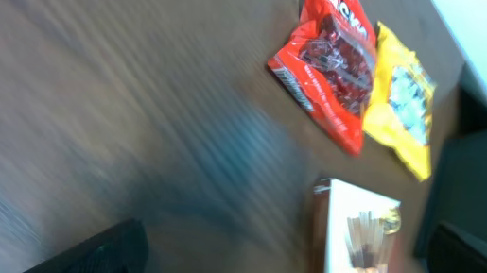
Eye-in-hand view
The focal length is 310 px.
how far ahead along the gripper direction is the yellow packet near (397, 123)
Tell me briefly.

Looks like 19.1 centimetres.

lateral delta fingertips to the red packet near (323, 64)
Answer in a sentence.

My estimate is 3.0 centimetres to the right.

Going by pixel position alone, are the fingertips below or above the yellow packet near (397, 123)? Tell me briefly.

In the shot, the fingertips are below the yellow packet near (397, 123).

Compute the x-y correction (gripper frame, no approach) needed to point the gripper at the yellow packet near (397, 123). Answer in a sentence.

Move the gripper 10.7 centimetres to the right and 5.1 centimetres down.

